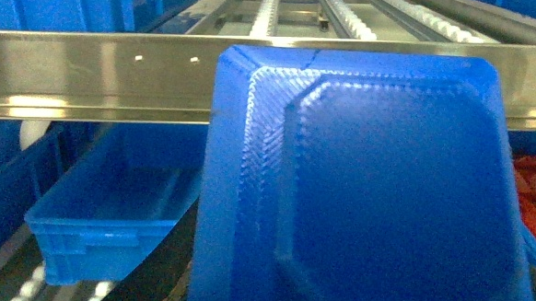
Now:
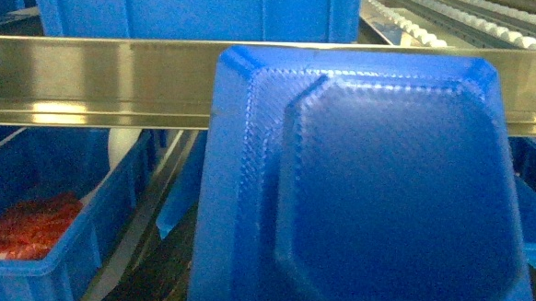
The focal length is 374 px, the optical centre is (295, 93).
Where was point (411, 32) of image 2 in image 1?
[259, 23]
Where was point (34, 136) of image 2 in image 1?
out of view
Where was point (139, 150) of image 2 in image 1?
[48, 142]
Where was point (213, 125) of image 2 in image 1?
on the gripper
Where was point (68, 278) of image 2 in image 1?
out of view
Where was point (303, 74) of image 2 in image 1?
moved
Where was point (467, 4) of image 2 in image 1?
out of view
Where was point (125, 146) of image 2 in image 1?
[33, 138]
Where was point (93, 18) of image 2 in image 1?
out of view
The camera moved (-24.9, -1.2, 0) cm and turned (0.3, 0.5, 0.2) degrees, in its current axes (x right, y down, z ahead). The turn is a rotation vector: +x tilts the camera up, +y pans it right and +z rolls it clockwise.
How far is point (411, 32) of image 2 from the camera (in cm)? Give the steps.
Match in image 1: (259, 23)
Lens distortion: small
Without the rotation = (259, 23) rotated by (-0.3, -0.5, -0.2) degrees = (255, 25)
Shift in x = 255 - 411 = -156 px
Pixels from centre = 255 - 295 = -40 px
Depth = (focal length * move right - pixels from centre * move ahead) / shift = (374 * (-24.9) - (-40) * 0) / (-156) = (-9312.6 - 0) / (-156) = -9312.6 / (-156) = 59.7 cm
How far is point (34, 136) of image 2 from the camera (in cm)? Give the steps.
Match in image 1: out of view, so can't triangulate
Depth by eye: about 97.9 cm
